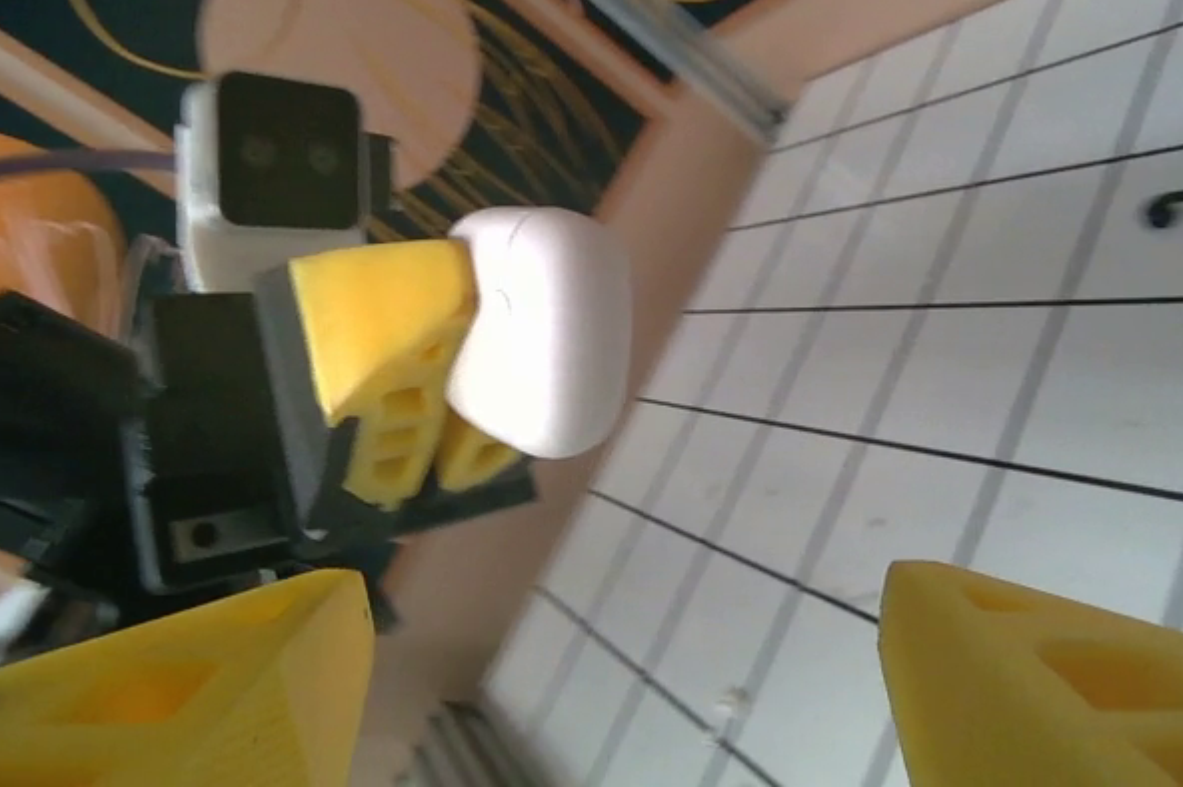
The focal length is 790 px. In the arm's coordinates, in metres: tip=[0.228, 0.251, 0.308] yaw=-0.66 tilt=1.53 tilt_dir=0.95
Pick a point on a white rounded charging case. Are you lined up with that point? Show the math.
White rounded charging case: pixel (548, 328)
Spot straight below the gripper: below the image
Error right in the image ≈ 0.000 m
Error up in the image ≈ 0.049 m
Image right, in the arm's axes = (cos(yaw), sin(yaw)) = (cos(-0.66), sin(-0.66)) = (0.790, -0.613)
Image up, in the arm's axes = (-sin(yaw), cos(yaw)) = (0.613, 0.790)
Move = error right · image right + error up · image up = 0.000 · (0.790, -0.613) + 0.049 · (0.613, 0.790) = (0.030, 0.039) m
New position = tip + move = (0.228, 0.251) + (0.030, 0.039) = (0.258, 0.290) m
Distance to move = √(0.030² + 0.039²) = 0.049 m
Lined up (within 0.02 m)? 0.049 ≥ 0.02, so no
